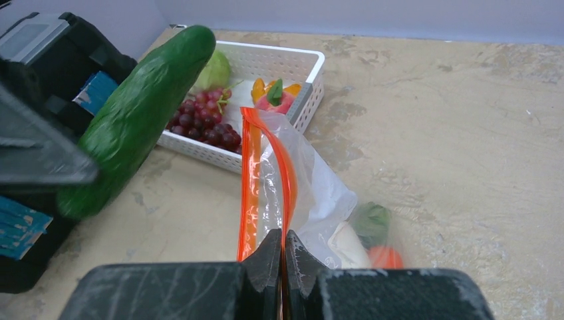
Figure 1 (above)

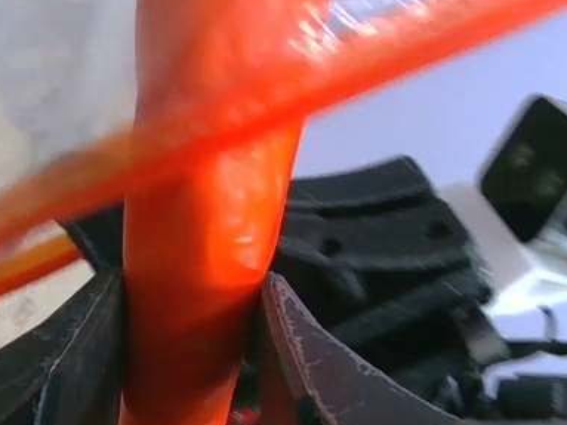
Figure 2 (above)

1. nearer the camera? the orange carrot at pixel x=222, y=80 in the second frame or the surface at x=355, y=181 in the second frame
Of the surface at x=355, y=181 in the second frame and the orange carrot at pixel x=222, y=80 in the second frame, the one nearer the lens is the orange carrot at pixel x=222, y=80 in the second frame.
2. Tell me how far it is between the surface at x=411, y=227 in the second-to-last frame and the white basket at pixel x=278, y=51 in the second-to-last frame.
The estimated distance from the white basket at pixel x=278, y=51 in the second-to-last frame to the surface at x=411, y=227 in the second-to-last frame is 33.0 cm.
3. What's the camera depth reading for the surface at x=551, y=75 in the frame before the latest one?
Along the camera's viewing axis, the surface at x=551, y=75 in the frame before the latest one is 41.3 cm out.
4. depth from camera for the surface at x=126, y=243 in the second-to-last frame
The photo places the surface at x=126, y=243 in the second-to-last frame at a depth of 44.7 cm.
